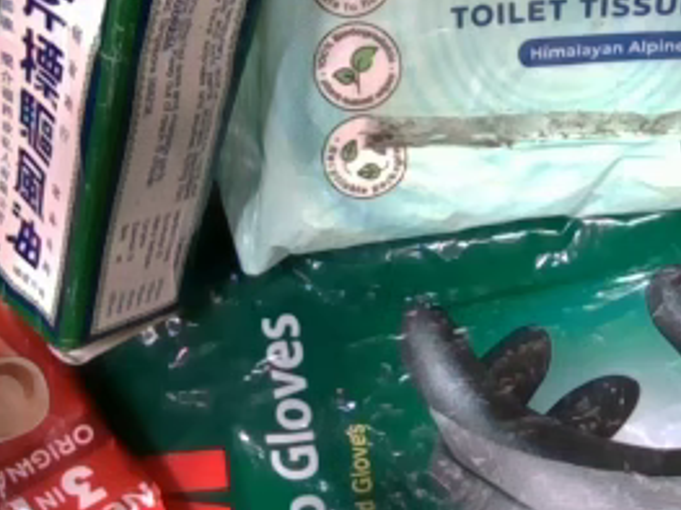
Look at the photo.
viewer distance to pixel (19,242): 5.6 inches.
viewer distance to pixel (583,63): 5.5 inches.
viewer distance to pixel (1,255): 5.8 inches.
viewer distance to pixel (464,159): 5.7 inches.
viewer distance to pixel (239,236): 6.2 inches.
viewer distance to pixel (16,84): 5.0 inches.
